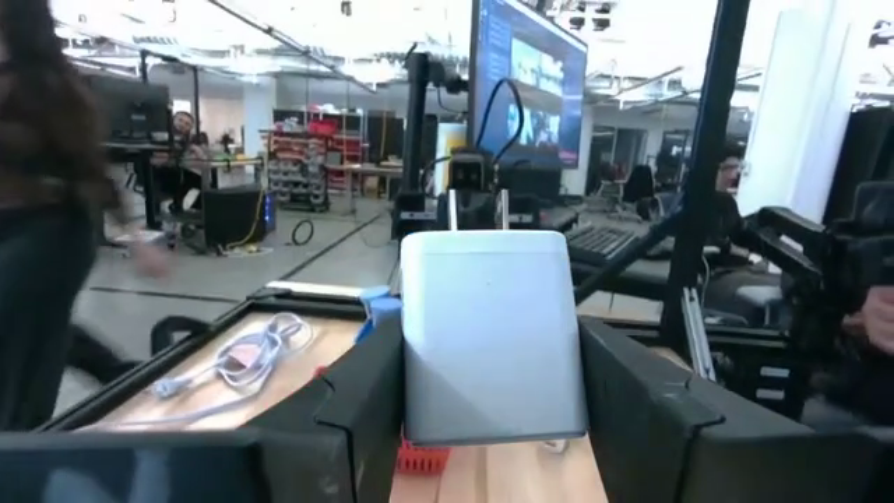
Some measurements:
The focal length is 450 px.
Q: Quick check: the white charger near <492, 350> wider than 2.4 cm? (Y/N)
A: Y
